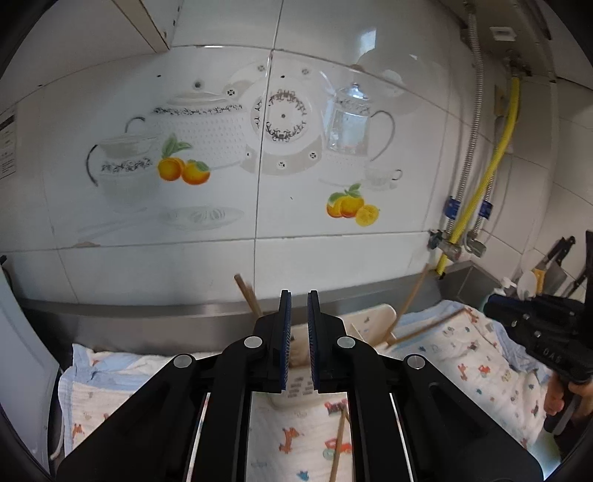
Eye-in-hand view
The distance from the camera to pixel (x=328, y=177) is 12 in.
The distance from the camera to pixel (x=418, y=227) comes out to 16 in.
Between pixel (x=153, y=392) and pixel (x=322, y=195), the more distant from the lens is pixel (x=322, y=195).
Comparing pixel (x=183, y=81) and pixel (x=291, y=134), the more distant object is pixel (x=291, y=134).
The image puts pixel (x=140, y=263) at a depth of 10 in.
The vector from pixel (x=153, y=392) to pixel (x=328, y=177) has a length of 12 in.
